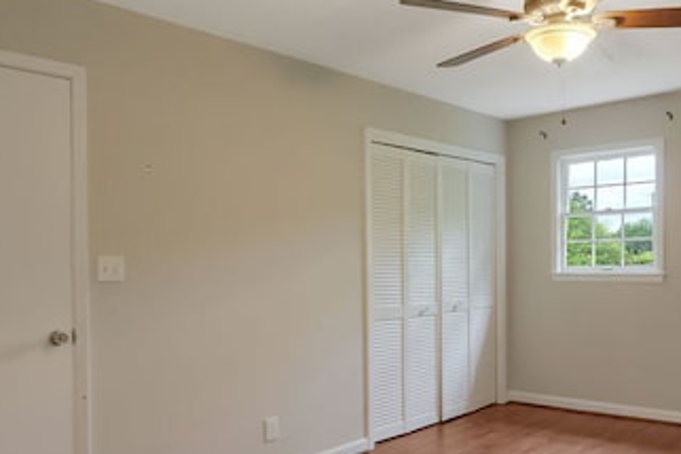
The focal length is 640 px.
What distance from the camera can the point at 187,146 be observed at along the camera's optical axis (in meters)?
3.40

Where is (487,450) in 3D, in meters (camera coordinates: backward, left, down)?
(-3.95, -0.95, 1.45)

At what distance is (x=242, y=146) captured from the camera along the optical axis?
3621 mm

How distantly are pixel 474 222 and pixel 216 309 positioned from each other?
7.88ft

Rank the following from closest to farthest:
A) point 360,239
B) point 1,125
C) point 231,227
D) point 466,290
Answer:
point 1,125 → point 231,227 → point 360,239 → point 466,290

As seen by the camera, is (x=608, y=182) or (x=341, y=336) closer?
(x=341, y=336)

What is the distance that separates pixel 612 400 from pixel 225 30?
373 centimetres

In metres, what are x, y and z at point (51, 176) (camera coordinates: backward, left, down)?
(-2.98, 1.20, -0.21)

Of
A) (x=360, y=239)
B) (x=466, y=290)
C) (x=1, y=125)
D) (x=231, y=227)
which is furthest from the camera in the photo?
(x=466, y=290)

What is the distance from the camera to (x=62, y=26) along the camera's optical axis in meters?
3.04

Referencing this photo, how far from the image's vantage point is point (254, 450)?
11.7ft

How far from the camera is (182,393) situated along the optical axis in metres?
3.31

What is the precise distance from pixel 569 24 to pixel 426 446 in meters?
2.88

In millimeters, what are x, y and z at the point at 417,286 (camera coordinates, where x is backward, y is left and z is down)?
(-4569, -573, 433)

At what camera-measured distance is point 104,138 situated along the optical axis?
3142 mm

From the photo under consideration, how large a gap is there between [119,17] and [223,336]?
1617mm

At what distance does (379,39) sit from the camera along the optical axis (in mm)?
3476

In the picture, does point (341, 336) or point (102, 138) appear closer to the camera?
point (102, 138)

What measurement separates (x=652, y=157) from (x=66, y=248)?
3.88 metres

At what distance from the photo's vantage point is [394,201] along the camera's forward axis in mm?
4431

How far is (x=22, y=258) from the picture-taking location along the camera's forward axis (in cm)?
289

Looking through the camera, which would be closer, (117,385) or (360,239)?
(117,385)

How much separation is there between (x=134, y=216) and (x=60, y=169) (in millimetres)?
369
